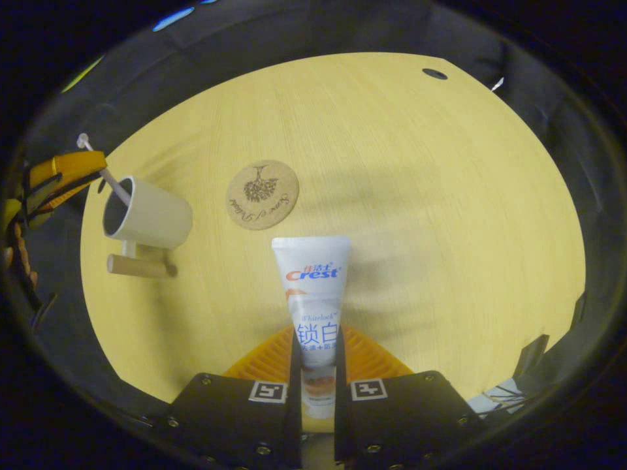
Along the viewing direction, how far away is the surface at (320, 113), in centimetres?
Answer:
It's 24.7 centimetres away.
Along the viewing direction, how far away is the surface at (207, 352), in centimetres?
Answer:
It's 20.2 centimetres away.
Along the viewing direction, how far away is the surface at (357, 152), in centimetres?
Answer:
It's 22.2 centimetres away.
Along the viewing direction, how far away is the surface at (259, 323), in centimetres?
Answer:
It's 20.0 centimetres away.
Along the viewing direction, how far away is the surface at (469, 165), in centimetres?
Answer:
It's 19.5 centimetres away.
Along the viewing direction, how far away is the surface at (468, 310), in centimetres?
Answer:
It's 16.5 centimetres away.
